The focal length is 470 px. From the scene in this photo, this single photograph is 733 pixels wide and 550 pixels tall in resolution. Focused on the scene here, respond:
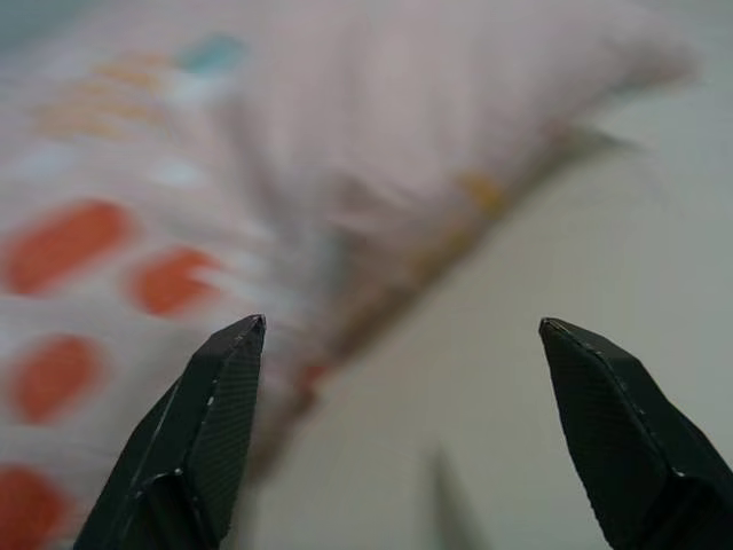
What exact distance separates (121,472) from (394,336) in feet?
0.633

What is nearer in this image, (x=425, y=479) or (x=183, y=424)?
(x=183, y=424)

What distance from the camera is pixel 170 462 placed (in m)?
0.067

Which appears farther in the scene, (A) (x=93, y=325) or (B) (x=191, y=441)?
(A) (x=93, y=325)

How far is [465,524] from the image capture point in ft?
0.597

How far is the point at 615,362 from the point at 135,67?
0.253 metres

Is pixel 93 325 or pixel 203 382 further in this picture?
pixel 93 325

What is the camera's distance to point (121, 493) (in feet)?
0.210

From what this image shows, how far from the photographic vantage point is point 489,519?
18.1 centimetres

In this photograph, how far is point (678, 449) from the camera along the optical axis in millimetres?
69

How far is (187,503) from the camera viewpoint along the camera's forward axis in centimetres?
6.8

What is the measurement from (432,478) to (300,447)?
0.061 meters

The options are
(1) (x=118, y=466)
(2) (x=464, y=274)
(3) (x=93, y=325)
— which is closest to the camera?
(1) (x=118, y=466)

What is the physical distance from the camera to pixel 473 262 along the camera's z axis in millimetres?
287

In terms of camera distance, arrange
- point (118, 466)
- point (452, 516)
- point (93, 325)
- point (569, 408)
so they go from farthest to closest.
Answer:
point (452, 516) > point (93, 325) > point (569, 408) > point (118, 466)

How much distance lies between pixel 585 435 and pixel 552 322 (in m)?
0.029

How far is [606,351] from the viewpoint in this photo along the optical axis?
3.56 inches

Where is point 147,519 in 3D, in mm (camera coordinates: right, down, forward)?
(-30, 34, 64)

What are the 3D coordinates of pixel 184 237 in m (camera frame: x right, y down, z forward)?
(-0.061, -0.011, 0.158)

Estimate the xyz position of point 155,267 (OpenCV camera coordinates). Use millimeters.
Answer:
(-67, -1, 149)

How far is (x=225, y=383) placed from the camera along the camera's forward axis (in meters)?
0.084
